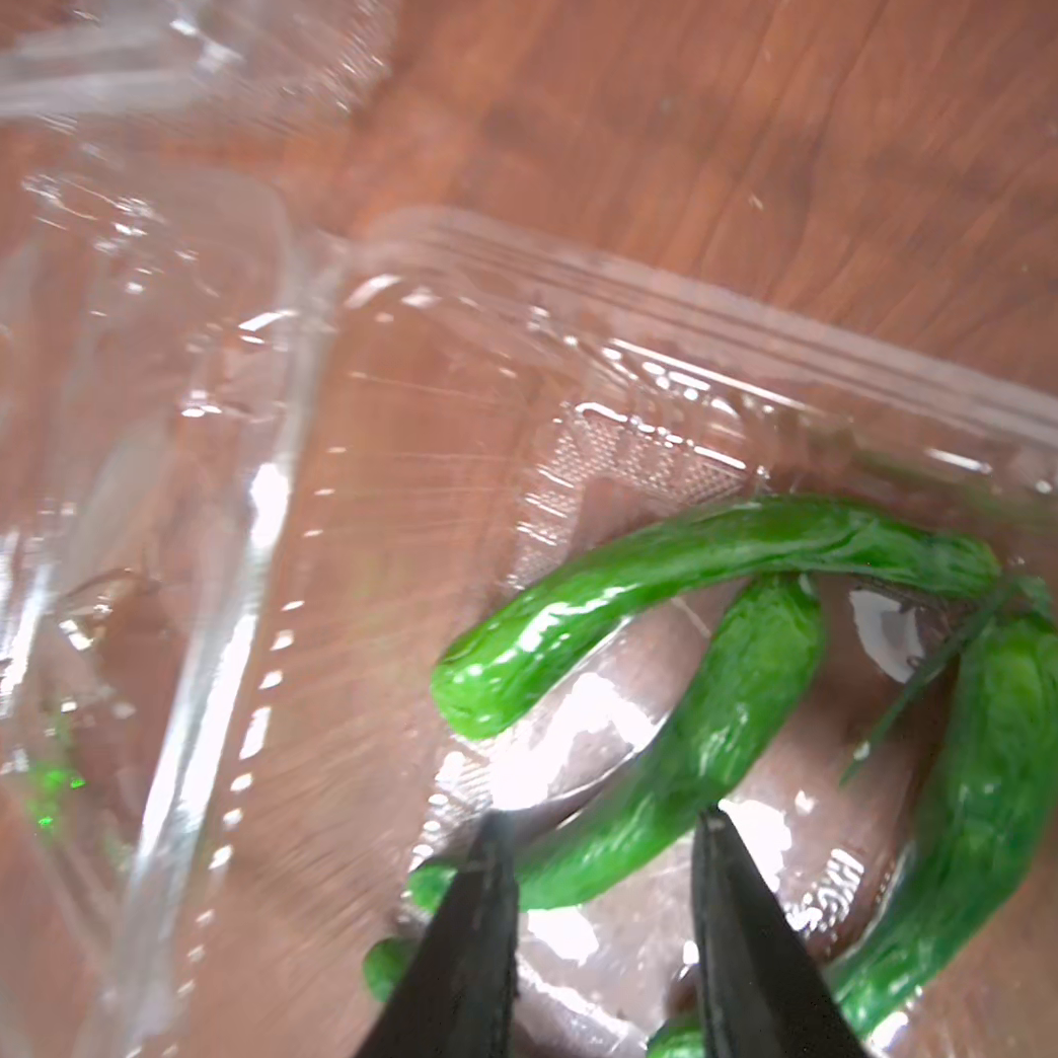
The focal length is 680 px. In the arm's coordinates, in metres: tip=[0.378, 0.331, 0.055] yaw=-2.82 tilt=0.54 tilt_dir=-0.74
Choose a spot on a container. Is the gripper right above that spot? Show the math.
Container: pixel (310, 439)
Going straight down, the gripper lands at: (662, 793)
Error right in the picture ~ -0.084 m
Error up in the picture ~ 0.058 m
Picture right, in the arm's axes = (cos(yaw), sin(yaw)) = (cos(-2.82), sin(-2.82)) = (-0.949, -0.316)
Picture up, in the arm's axes = (-sin(yaw), cos(yaw)) = (0.316, -0.949)
Move = error right * picture right + error up * picture up = -0.084 * (-0.949, -0.316) + 0.058 * (0.316, -0.949) = (0.098, -0.028) m
New position = tip + move = (0.378, 0.331) + (0.098, -0.028) = (0.476, 0.303) m
Distance to move = sqrt(0.098**2 + (-0.028)**2) = 0.102 m
Lined up (within 0.02 m)? 0.102 >= 0.02, so no
